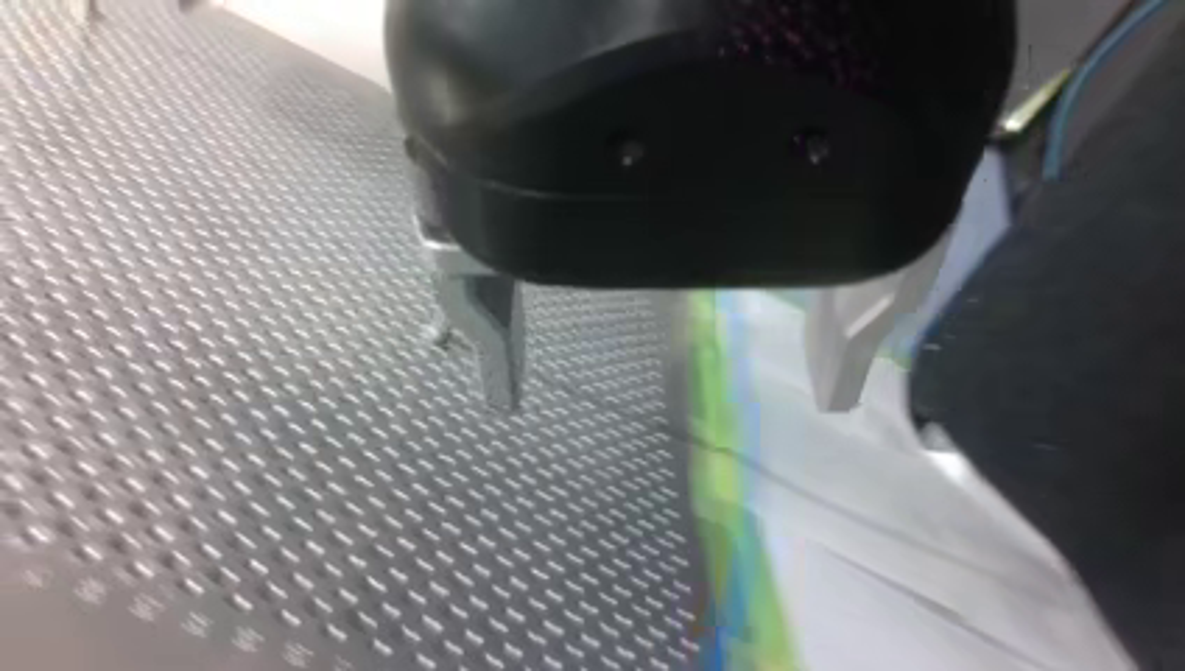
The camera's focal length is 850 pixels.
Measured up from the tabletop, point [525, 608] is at 0.0 inches.
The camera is 12.0 inches above the tabletop.
